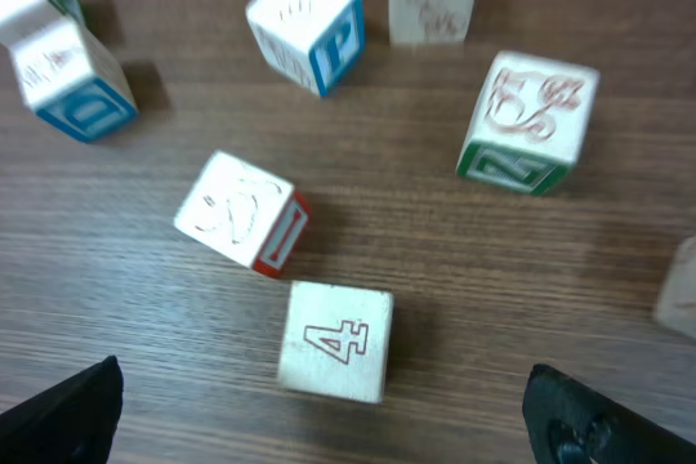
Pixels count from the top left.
### Sharing only one half of the picture, right or left, which half would mostly show the bird cube at pixel column 535, row 103?
a: left
b: right
b: right

### Putting the bird cube at pixel column 535, row 103 and the large white cube at pixel column 76, row 94 in a lunchbox without changing their sideways order in the image, on which side does the large white cube at pixel column 76, row 94 end up: right or left?
a: left
b: right
a: left

